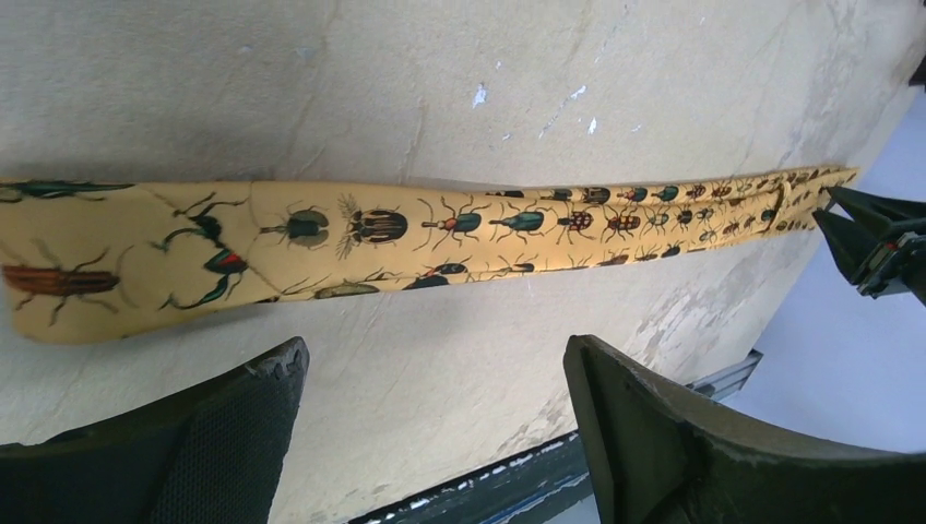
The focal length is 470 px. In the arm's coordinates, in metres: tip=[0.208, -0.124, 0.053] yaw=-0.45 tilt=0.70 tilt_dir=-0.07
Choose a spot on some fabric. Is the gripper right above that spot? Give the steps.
Fabric: pixel (133, 257)
Where the gripper would land: (388, 292)
Error right in the image ≈ -0.066 m
Error up in the image ≈ 0.047 m
Image right, in the arm's axes = (cos(yaw), sin(yaw)) = (cos(-0.45), sin(-0.45)) = (0.900, -0.435)
Image up, in the arm's axes = (-sin(yaw), cos(yaw)) = (0.435, 0.900)
Move = error right × image right + error up × image up = -0.066 × (0.900, -0.435) + 0.047 × (0.435, 0.900) = (-0.039, 0.071) m
Target = tip + move = (0.208, -0.124) + (-0.039, 0.071) = (0.169, -0.053) m
Length of the move = √((-0.039)² + 0.071²) = 0.081 m
Lined up (within 0.02 m)? 0.081 ≥ 0.02, so no
